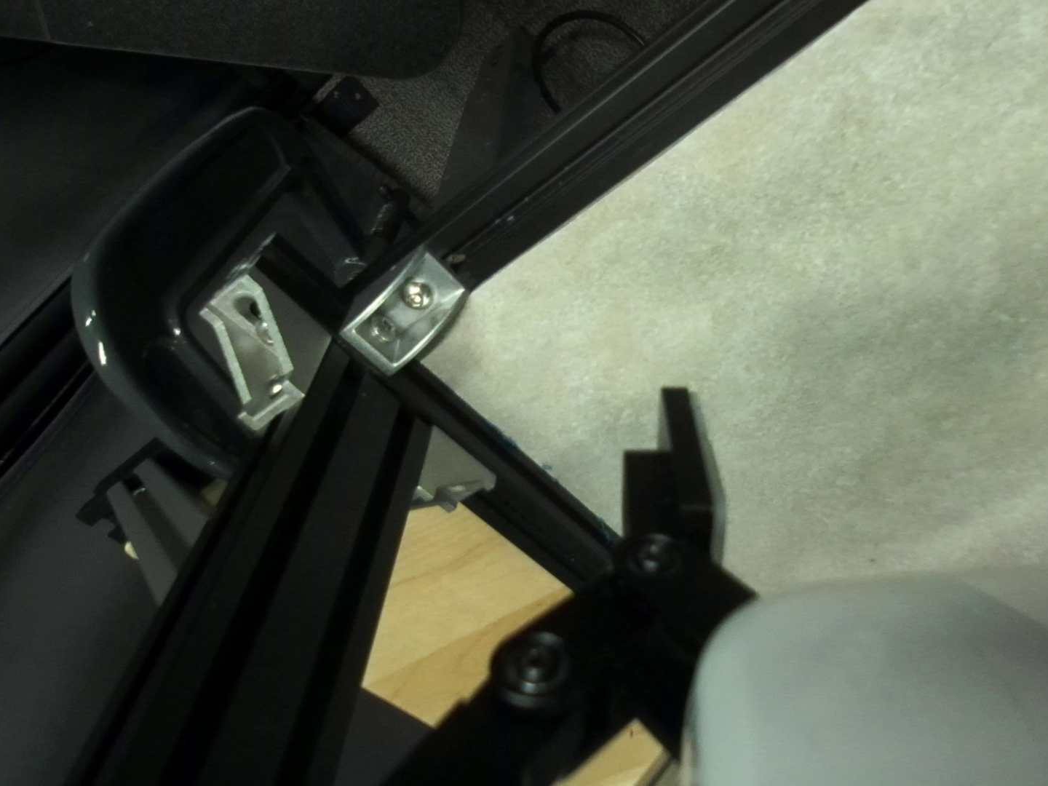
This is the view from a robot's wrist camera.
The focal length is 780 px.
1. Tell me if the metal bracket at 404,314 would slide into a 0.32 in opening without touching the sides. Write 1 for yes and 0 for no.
0
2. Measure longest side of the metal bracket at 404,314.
1.4 in
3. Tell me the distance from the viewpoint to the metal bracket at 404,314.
8.9 in
